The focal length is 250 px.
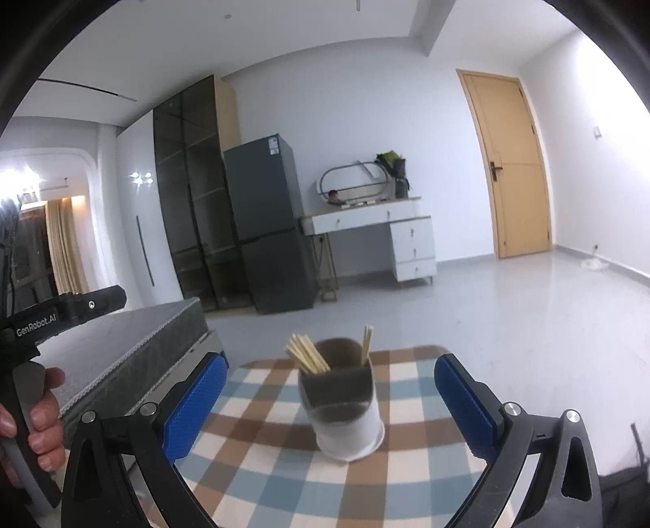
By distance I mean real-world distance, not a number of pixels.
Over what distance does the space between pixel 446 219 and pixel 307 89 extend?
6.230 feet

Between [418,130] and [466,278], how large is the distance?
1.467 metres

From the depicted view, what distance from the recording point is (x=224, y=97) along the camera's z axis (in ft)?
5.799

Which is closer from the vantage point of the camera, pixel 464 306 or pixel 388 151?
pixel 464 306

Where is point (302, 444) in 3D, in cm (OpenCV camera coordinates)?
(-5.4, 29.1, 37.9)

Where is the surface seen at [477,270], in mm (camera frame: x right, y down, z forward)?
(1383, -113, 2094)

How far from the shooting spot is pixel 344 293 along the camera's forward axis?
2219mm

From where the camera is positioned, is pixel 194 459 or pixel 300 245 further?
pixel 300 245

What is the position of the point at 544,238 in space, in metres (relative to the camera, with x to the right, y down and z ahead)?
(2.514, -0.521, 2.140)

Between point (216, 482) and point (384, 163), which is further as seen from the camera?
point (384, 163)

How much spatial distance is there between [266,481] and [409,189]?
7.767ft

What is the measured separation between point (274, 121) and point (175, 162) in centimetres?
104.2

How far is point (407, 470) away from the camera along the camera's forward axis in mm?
286

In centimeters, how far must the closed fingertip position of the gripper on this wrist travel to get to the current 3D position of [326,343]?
26.1

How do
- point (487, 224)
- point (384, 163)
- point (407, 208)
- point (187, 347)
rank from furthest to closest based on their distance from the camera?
1. point (487, 224)
2. point (384, 163)
3. point (407, 208)
4. point (187, 347)

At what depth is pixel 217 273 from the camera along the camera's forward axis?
2.080 m

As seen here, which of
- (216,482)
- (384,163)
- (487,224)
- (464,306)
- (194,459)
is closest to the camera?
(216,482)

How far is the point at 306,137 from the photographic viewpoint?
2.088 meters

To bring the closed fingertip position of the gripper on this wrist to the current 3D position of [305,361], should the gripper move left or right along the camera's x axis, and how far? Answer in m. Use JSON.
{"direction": "left", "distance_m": 0.041}

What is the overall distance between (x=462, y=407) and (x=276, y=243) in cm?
188.2

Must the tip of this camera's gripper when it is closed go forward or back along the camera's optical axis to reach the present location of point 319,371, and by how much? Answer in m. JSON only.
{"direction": "forward", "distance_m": 0.244}

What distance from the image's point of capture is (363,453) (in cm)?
32.4

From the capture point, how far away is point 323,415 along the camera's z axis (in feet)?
1.053

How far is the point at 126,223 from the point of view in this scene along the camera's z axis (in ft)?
6.568

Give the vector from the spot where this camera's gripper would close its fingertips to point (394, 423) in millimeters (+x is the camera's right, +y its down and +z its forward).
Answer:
(112, 218, 261)

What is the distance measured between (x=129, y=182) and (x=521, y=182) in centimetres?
425.4

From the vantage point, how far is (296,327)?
1719 millimetres
